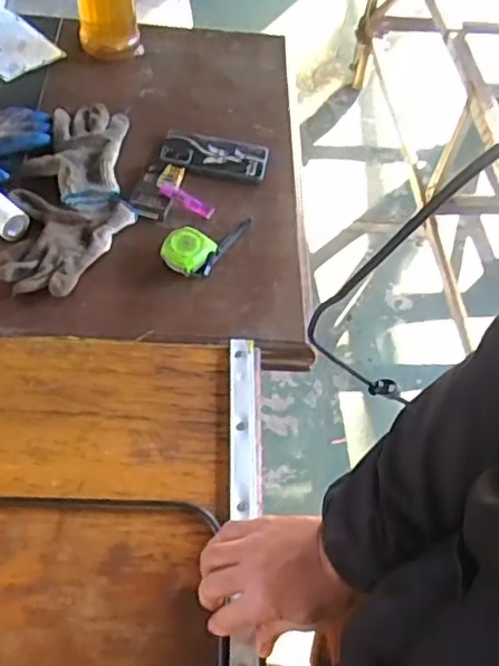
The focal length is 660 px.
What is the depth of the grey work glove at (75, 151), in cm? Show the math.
Edge pixels: (19, 167), (115, 167)
True size ≈ 13.7 cm
Size in pixels = 115 − 19 = 96 px
Depth = focal length × true size / size in pixels = 660 × 13.7 / 96 = 94.2 cm
